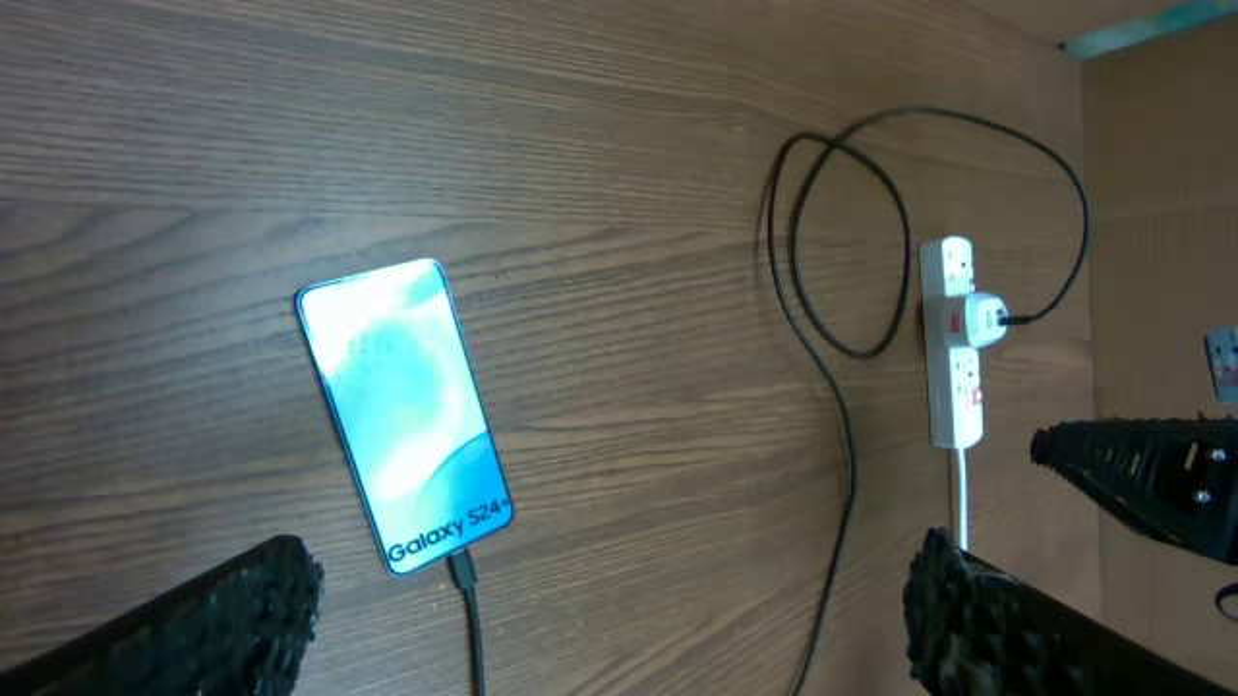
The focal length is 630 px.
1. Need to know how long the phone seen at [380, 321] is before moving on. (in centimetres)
15.6 cm
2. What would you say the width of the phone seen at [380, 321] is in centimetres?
7.3 cm
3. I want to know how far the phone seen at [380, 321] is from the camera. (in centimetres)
32.4 cm
